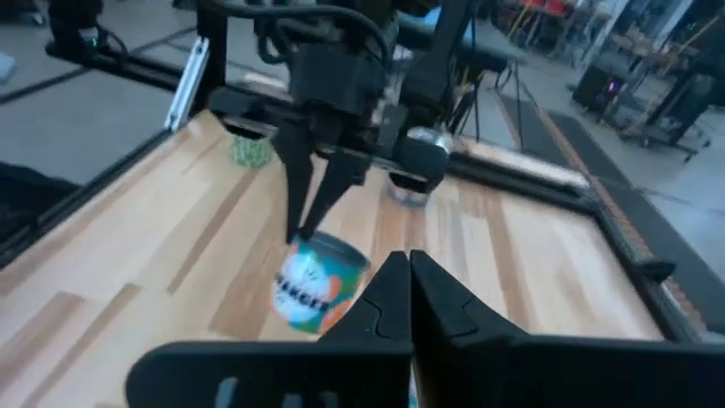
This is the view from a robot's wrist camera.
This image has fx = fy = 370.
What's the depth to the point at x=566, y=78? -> 454.1 centimeters
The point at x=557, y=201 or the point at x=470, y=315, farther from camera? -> The point at x=557, y=201
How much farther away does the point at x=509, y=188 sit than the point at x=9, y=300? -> 35.1 centimeters
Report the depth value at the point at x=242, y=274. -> 37.8 centimeters
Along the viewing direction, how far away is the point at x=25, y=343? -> 27.8 centimeters
